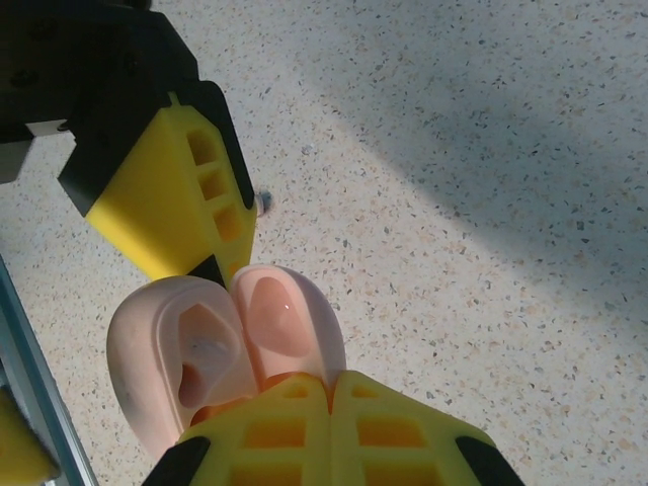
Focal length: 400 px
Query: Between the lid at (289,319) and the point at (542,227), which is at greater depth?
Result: Farther: the point at (542,227)
